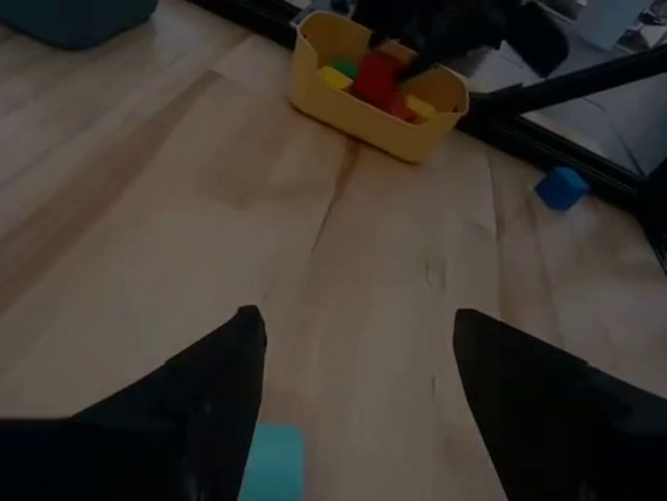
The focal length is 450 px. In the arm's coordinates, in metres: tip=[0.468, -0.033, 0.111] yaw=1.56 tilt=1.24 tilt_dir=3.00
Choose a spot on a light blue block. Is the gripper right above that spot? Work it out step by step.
Light blue block: at (278, 461)
Where the gripper would land: (267, 478)
Gap right in the image: about 0.004 m
Gap up in the image: about 0.006 m
Image right, in the arm's axes = (cos(yaw), sin(yaw)) = (cos(1.56), sin(1.56)) = (0.011, 1.000)
Image up, in the arm's axes = (-sin(yaw), cos(yaw)) = (-1.000, 0.011)
Move = gap right * image right + gap up * image up = 0.004 * (0.011, 1.000) + 0.006 * (-1.000, 0.011) = (-0.006, 0.004) m
Target = tip + move = (0.468, -0.033) + (-0.006, 0.004) = (0.462, -0.029) m
Length of the move = sqrt((-0.006)^2 + 0.004^2) = 0.007 m
Lined up (within 0.02 m)? 0.007 < 0.02, so yes
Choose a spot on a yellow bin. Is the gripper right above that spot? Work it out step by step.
Yellow bin: at (413, 131)
Where the gripper would land: (267, 478)
Gap right in the image: about 0.083 m
Gap up in the image: about 0.275 m
Image right, in the arm's axes = (cos(yaw), sin(yaw)) = (cos(1.56), sin(1.56)) = (0.011, 1.000)
Image up, in the arm's axes = (-sin(yaw), cos(yaw)) = (-1.000, 0.011)
Move = gap right * image right + gap up * image up = 0.083 * (0.011, 1.000) + 0.275 * (-1.000, 0.011) = (-0.274, 0.086) m
Target = tip + move = (0.468, -0.033) + (-0.274, 0.086) = (0.194, 0.053) m
Length of the move = sqrt((-0.274)^2 + 0.086^2) = 0.287 m
Lined up (within 0.02 m)? 0.287 >= 0.02, so no
